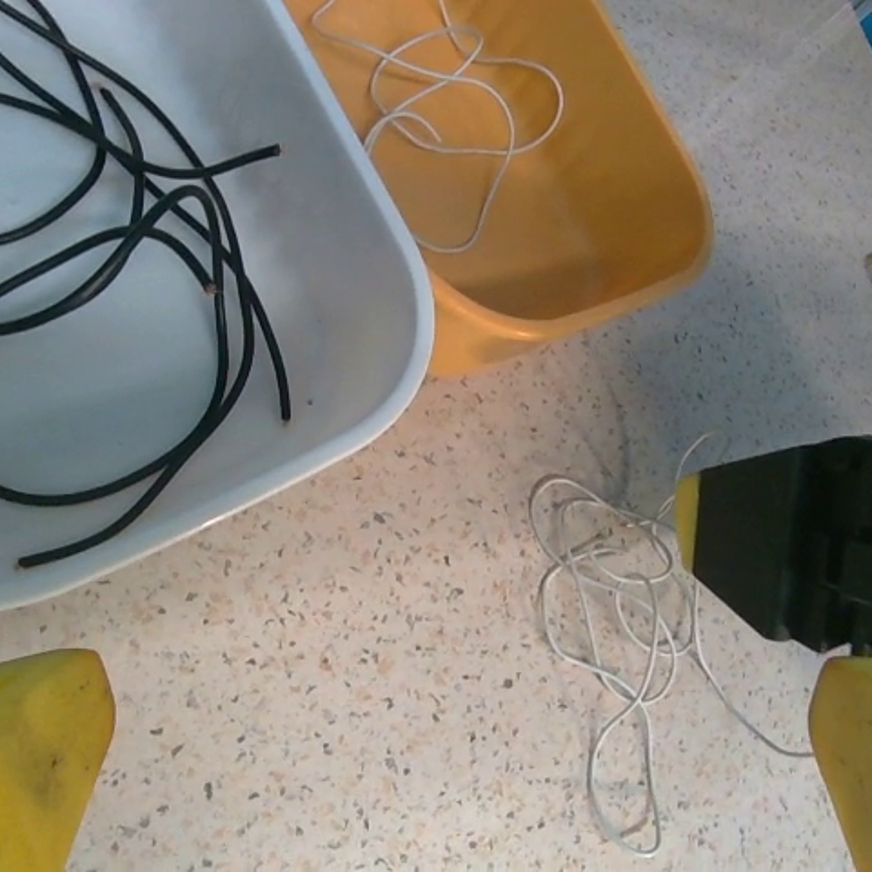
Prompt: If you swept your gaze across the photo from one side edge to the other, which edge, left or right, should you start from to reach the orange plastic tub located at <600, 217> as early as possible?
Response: Right

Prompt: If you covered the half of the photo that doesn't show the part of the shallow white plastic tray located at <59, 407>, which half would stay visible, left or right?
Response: Left

